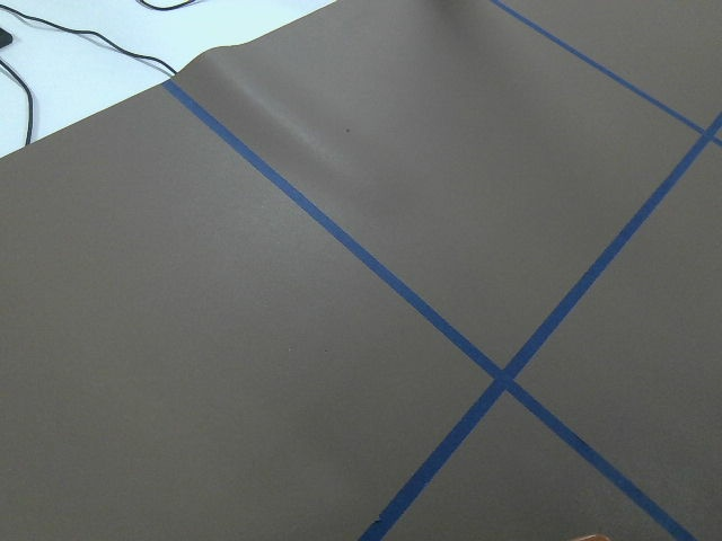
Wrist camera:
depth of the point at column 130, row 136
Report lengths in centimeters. 44.7 centimeters
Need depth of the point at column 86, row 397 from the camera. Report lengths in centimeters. 33.2 centimeters
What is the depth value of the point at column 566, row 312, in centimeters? 41.9 centimeters
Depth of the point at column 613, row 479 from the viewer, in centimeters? 35.4 centimeters
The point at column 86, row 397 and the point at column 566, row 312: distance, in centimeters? 35.3 centimeters
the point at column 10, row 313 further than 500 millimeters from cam nope
